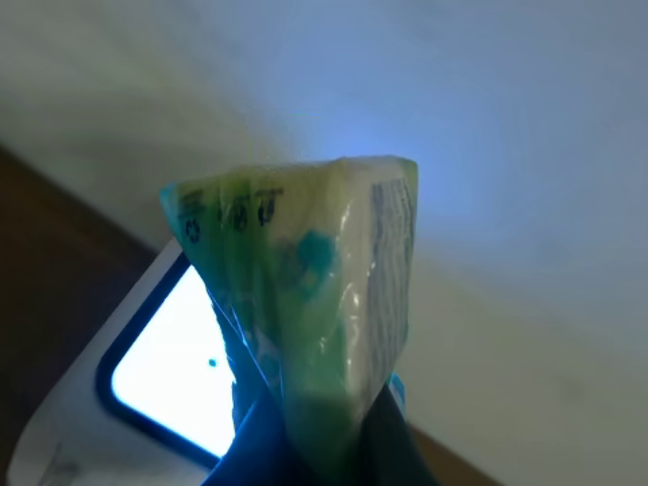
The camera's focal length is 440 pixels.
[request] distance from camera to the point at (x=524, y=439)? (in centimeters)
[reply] 27.0 cm
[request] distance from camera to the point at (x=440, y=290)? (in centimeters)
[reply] 23.2 cm
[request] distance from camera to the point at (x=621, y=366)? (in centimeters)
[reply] 22.0 cm
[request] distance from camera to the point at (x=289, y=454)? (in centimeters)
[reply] 6.1 cm
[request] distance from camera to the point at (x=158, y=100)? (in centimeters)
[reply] 22.5 cm
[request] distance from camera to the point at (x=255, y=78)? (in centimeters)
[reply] 20.2 cm
